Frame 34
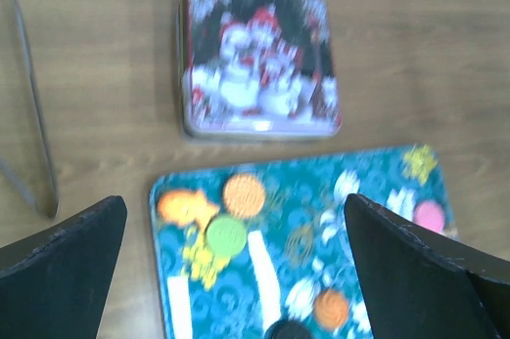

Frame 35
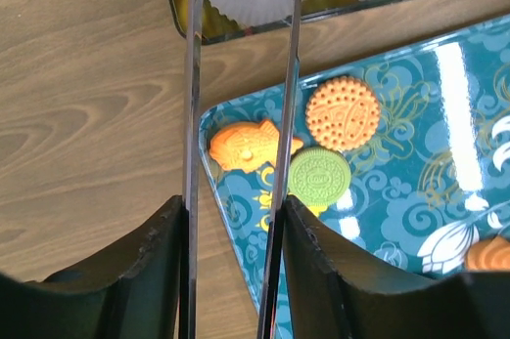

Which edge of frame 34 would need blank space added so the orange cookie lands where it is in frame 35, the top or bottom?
Bottom
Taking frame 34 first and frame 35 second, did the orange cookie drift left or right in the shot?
Right
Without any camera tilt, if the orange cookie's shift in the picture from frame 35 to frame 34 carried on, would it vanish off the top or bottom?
Bottom
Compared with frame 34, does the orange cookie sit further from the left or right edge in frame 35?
Left
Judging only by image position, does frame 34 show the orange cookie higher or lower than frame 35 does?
Lower
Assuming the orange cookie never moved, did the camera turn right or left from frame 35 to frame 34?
Right
